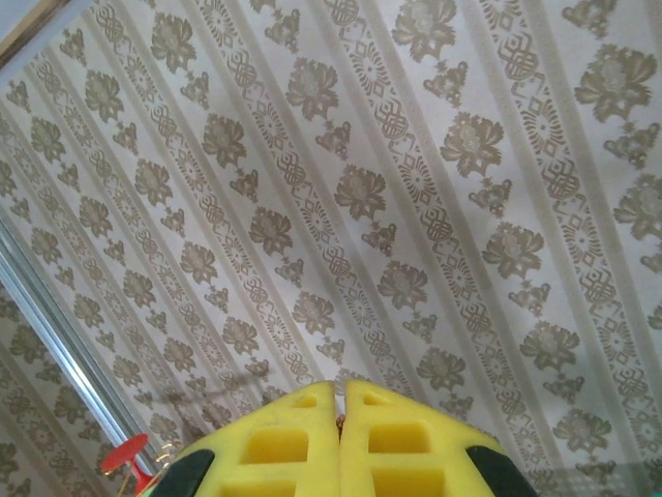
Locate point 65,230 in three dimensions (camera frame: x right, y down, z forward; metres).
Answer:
(-0.455, -0.030, 0.678)

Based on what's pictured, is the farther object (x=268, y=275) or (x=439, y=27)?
(x=268, y=275)

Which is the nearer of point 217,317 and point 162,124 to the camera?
point 162,124

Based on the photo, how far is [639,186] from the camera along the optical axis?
0.41 metres

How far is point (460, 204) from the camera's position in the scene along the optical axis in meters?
0.47

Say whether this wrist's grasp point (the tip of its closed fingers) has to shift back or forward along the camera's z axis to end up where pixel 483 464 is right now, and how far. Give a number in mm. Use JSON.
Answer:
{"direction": "back", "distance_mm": 34}

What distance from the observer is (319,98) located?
1.568ft

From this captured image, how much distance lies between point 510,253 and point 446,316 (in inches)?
4.56

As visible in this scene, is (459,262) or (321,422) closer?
(321,422)

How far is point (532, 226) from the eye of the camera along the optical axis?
45.6 cm

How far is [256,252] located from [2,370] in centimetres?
49.6

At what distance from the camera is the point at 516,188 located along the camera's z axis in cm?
44.8

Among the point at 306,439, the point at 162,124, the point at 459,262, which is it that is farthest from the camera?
the point at 162,124

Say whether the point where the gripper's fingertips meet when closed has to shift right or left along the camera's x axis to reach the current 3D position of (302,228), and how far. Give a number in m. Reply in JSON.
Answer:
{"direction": "left", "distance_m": 0.044}

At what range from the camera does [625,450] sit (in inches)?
20.33

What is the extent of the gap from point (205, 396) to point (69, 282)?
319mm

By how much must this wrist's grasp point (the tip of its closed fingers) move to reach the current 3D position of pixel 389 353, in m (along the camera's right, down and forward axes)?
(0.078, 0.114, 0.481)

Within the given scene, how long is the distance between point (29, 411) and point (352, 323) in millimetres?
585

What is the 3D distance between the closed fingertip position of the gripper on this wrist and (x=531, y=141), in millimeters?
421

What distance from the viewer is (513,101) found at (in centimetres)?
41.9

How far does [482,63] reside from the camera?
0.41m

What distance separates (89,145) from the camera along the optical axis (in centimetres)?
60.0

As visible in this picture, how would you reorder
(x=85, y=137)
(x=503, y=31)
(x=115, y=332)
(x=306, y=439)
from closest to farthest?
1. (x=306, y=439)
2. (x=503, y=31)
3. (x=85, y=137)
4. (x=115, y=332)

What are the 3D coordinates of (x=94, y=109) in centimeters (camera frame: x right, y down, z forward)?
(-34.4, -20.0, 57.5)

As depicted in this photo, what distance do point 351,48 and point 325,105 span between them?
0.07 m

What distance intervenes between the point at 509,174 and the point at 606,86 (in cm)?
11.9

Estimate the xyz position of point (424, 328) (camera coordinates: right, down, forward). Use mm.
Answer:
(122, 108, 543)
